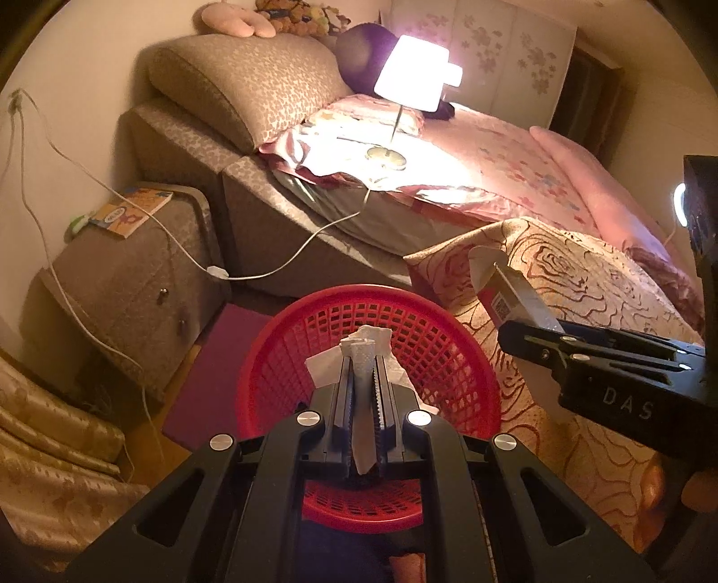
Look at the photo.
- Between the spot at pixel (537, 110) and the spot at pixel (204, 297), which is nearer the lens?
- The spot at pixel (204, 297).
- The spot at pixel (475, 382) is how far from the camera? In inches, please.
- 8.6 inches.
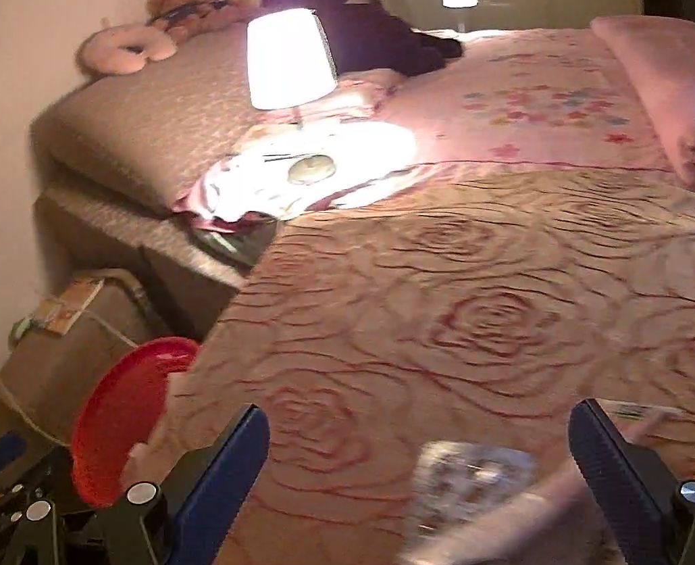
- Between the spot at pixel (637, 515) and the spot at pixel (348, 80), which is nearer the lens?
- The spot at pixel (637, 515).
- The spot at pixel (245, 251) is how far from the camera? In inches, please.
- 34.6 inches.
